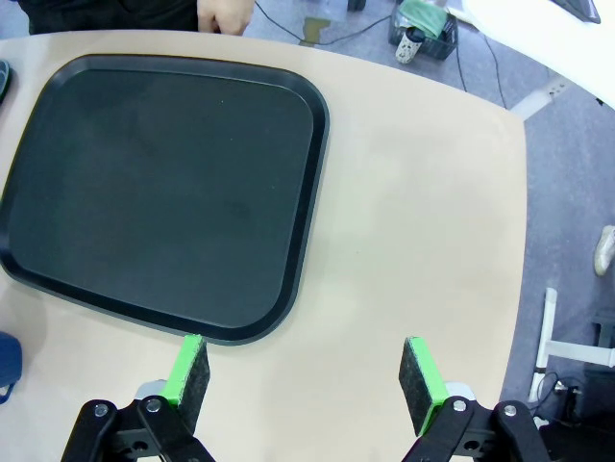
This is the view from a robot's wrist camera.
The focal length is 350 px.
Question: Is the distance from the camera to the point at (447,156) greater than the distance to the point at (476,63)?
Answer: nope

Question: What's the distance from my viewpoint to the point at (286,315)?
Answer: 29.2 centimeters

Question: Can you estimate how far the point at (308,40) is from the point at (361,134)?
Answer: 125.0 centimeters

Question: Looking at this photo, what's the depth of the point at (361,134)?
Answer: 33.6 centimeters

